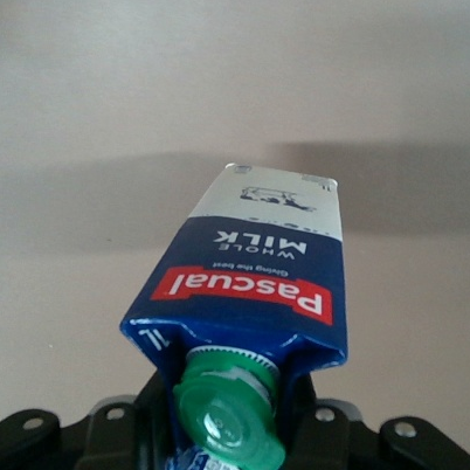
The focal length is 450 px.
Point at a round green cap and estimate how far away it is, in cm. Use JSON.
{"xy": [227, 392], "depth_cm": 11.9}
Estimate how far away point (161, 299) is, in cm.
13.1
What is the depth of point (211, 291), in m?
0.135
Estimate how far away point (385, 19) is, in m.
0.339
